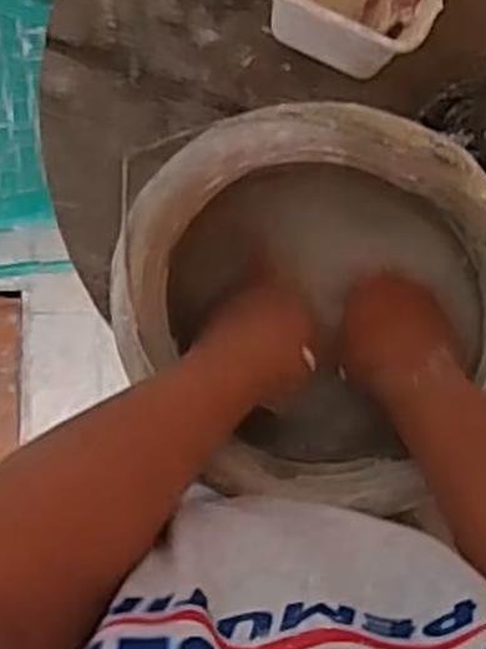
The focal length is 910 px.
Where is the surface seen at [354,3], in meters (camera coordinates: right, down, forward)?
(0.085, -0.245, 0.681)

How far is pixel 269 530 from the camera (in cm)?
43.8

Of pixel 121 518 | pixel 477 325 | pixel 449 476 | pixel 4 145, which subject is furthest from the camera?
pixel 4 145

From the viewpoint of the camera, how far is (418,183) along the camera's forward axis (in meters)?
0.563

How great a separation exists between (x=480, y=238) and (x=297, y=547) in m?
0.247

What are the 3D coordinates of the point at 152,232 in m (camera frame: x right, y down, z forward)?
(-0.053, -0.055, 0.546)

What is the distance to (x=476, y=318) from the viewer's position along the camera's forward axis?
1.982 feet

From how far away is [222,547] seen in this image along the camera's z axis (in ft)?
1.361

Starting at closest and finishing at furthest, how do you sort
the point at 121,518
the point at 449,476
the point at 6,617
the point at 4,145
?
the point at 6,617 → the point at 121,518 → the point at 449,476 → the point at 4,145

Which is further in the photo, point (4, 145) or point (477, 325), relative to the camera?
point (4, 145)

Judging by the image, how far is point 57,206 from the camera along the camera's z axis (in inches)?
27.00

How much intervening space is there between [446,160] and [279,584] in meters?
0.283

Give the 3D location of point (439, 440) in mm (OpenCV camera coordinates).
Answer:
(111, 65, 511)

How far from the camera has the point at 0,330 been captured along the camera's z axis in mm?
1413

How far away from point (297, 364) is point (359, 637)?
0.787 feet

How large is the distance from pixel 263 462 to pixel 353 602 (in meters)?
0.196

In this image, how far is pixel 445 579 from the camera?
0.379m

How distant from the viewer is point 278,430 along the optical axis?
63.6cm

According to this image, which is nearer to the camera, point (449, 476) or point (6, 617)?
point (6, 617)

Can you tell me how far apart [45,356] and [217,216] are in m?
0.873

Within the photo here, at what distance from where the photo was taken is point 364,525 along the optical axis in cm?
44.8

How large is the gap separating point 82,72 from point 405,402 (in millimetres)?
353
